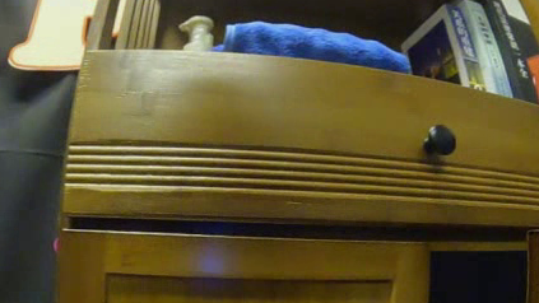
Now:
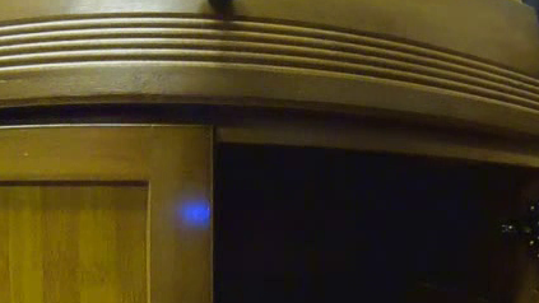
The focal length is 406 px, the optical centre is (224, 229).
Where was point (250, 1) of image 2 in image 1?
[453, 153]
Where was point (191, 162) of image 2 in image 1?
[417, 267]
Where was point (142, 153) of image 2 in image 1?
[390, 263]
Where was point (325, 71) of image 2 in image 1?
[490, 203]
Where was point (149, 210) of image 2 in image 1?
[392, 300]
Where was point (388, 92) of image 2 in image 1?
[521, 214]
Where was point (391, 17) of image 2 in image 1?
[520, 155]
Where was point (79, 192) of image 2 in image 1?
[350, 289]
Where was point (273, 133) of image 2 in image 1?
[459, 245]
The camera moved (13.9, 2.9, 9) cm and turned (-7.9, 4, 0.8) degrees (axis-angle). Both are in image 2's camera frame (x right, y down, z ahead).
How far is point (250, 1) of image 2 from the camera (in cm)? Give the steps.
In image 1: (453, 153)
Lens distortion: too large to triangulate
Depth by eye ≈ 18.9 cm
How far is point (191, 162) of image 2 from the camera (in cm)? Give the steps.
In image 1: (417, 267)
Lens distortion: too large to triangulate
Depth by eye ≈ 19.7 cm
